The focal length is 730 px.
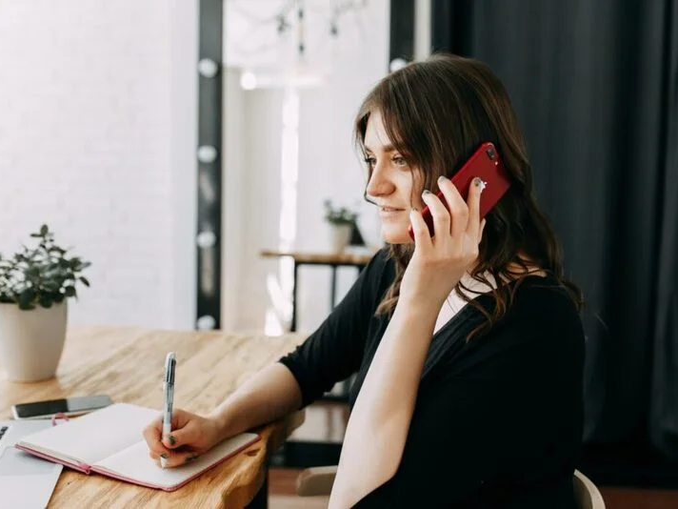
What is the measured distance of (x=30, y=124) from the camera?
296cm

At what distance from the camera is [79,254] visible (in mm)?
3116

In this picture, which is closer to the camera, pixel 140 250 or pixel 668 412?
pixel 668 412

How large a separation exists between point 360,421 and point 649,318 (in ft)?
5.92

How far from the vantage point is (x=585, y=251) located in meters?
2.52

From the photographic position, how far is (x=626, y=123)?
97.4 inches

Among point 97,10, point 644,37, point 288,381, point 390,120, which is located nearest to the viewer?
point 390,120

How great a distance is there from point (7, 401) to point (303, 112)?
99.1 inches

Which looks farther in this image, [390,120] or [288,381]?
[288,381]

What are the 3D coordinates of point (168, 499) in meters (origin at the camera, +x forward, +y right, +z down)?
(0.95, -0.22, 0.32)

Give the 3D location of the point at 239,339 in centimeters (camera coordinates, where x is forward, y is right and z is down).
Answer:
(175, -24, 21)

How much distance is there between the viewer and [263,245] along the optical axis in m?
3.77

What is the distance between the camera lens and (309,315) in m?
3.73

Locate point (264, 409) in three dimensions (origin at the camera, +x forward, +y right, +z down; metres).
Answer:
(1.26, -0.13, 0.27)

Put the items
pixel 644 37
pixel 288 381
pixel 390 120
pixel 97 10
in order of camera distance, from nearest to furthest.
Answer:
pixel 390 120, pixel 288 381, pixel 644 37, pixel 97 10

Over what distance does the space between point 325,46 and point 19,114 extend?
4.46 feet

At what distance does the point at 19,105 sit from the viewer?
9.65ft

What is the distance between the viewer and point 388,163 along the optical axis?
1.19 m

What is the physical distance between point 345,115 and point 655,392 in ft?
5.89

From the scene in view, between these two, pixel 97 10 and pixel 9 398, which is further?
pixel 97 10

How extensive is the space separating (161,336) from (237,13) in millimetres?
1823

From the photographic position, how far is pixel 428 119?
1.12 m

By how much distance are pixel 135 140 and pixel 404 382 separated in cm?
230
